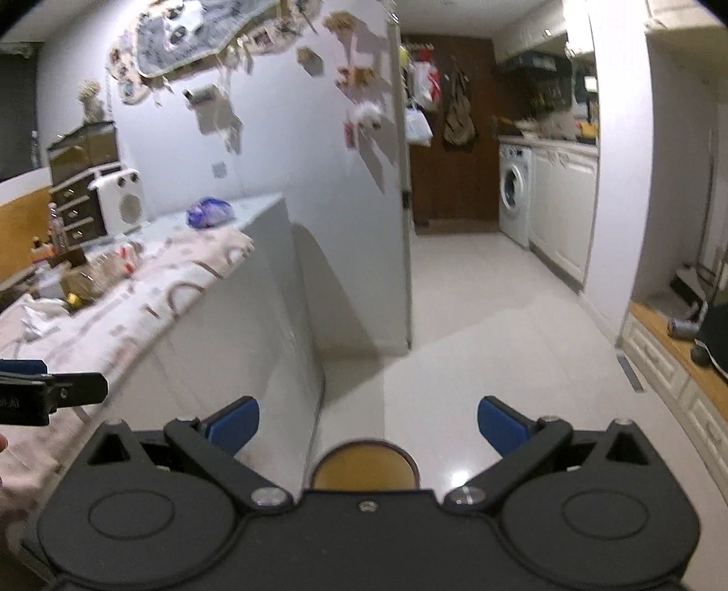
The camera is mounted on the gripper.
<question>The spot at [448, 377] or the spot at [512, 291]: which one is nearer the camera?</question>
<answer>the spot at [448, 377]</answer>
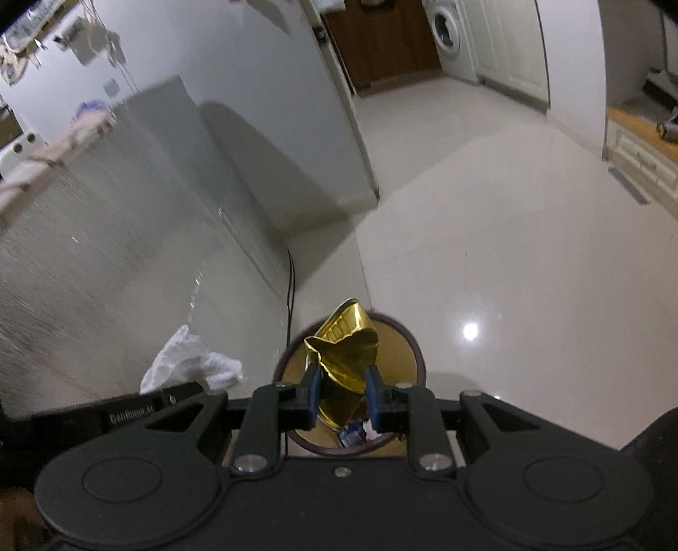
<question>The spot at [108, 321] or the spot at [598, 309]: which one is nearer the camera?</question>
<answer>the spot at [108, 321]</answer>
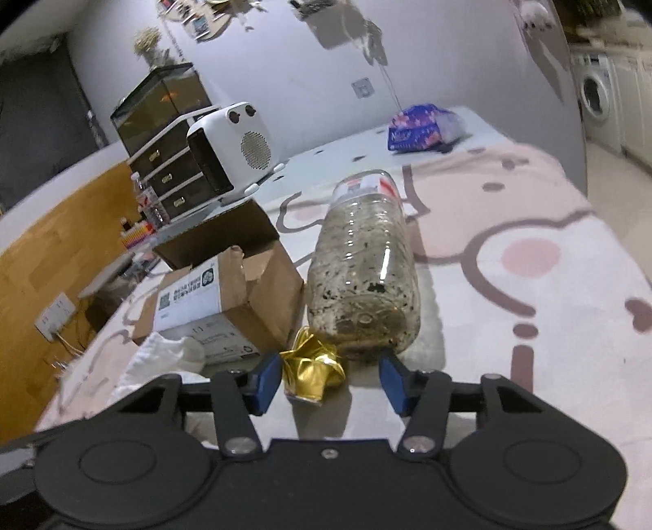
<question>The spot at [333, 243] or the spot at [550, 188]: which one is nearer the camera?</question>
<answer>the spot at [333, 243]</answer>
